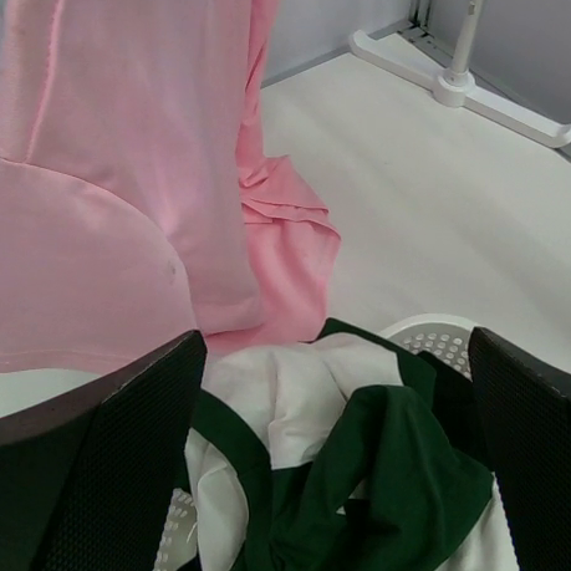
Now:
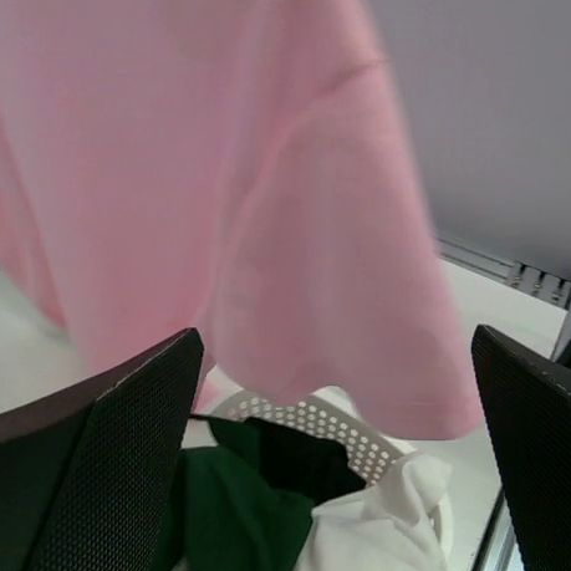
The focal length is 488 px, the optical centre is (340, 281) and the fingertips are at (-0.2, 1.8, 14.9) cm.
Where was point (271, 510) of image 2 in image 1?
[452, 472]
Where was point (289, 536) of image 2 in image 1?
[468, 508]
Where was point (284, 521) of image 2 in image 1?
[464, 489]
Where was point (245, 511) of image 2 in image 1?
[428, 464]
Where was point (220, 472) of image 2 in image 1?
[411, 417]
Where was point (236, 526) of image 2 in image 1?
[420, 480]
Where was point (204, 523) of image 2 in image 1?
[392, 466]
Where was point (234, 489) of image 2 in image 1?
[422, 440]
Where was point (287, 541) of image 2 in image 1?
[464, 511]
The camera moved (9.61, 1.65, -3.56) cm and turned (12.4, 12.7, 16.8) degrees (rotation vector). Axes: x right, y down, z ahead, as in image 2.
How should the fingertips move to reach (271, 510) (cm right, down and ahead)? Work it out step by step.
In image 1: (452, 472)
Lens distortion: small
Corrected for the turn = (452, 472) rotated by (-12.4, -12.7, -16.8) degrees = (418, 566)
Disparity in x = 418 - 271 = 147 px
Pixels from centre = 418 - 340 = 78 px
Depth = (focal length · move right - pixels from centre · move ahead) / disparity = (488 · 9.61 - 78 · (-3.56)) / 147 = (4689.68 - (-277.68)) / 147 = 4967.36 / 147 = 33.8 cm
Right of the camera = (x - centre x) · depth / focal length = (271 - 340) · 33.8 / 488 = -4.8 cm
Down from the camera = (y - centre y) · depth / focal length = (510 - 281) · 33.8 / 488 = 15.9 cm
Offset = (right, down, depth) - fingertips = (-4.8, 15.9, 33.8) - (-0.2, 1.8, 14.9) = (-4.6, 14.1, 18.9) cm
If I closed now, would that point be between the fingertips? no
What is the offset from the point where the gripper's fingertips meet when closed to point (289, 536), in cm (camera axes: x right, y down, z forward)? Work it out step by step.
In image 1: (468, 508)
Lens distortion: small
Corrected for the turn = (468, 508) rotated by (-12.4, -12.7, -16.8) degrees = (447, 599)
Disparity in x = 447 - 289 = 158 px
Pixels from centre = 447 - 340 = 107 px
Depth = (focal length · move right - pixels from centre · move ahead) / disparity = (488 · 9.61 - 107 · (-3.56)) / 158 = (4689.68 - (-380.92)) / 158 = 5070.6 / 158 = 32.1 cm
Right of the camera ≈ -3.4 cm
Down from the camera ≈ 17.0 cm
Offset = (right, down, depth) - fingertips = (-3.4, 17.0, 32.1) - (-0.2, 1.8, 14.9) = (-3.2, 15.2, 17.2) cm
If I closed now, would that point be between the fingertips? no
